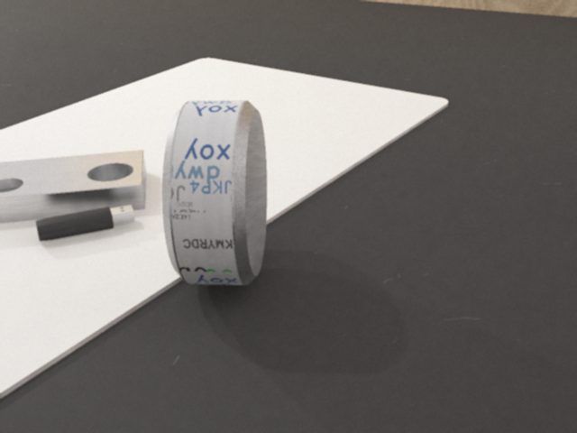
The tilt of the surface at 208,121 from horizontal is 19 degrees.
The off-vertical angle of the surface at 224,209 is 17 degrees.
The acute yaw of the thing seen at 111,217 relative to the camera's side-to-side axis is 20 degrees.
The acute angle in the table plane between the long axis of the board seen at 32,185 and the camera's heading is 82 degrees.
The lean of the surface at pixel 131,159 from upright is 90 degrees.
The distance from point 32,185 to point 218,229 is 0.169 m.
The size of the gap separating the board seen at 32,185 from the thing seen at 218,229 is 0.053 m.
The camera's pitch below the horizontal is 27 degrees.
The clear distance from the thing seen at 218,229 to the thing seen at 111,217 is 0.045 m.
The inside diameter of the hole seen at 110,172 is 0.027 m.
